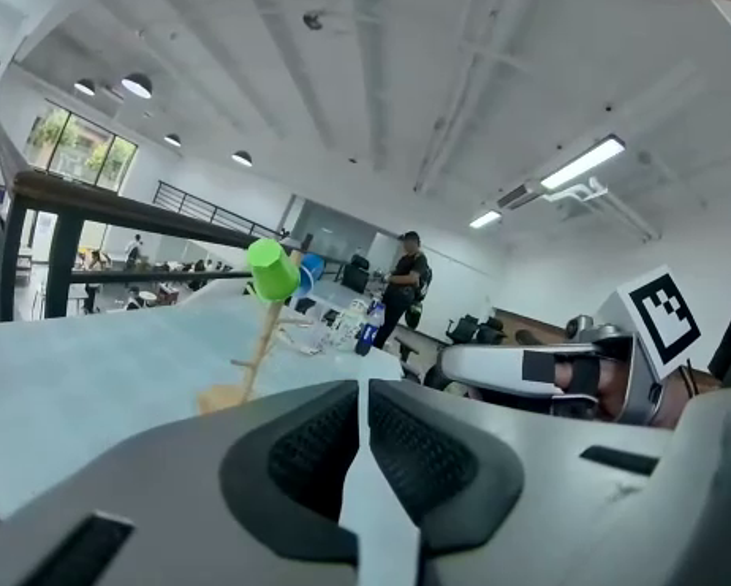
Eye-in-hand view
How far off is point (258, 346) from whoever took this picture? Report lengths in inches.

Looks like 15.9 inches.

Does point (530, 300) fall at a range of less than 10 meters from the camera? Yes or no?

yes

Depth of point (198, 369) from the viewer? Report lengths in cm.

About 47.6 centimeters from the camera.

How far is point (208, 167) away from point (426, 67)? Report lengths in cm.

Around 601.1 centimeters.

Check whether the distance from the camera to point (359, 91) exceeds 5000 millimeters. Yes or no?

no

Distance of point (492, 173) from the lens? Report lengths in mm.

It's 3720 millimeters away.

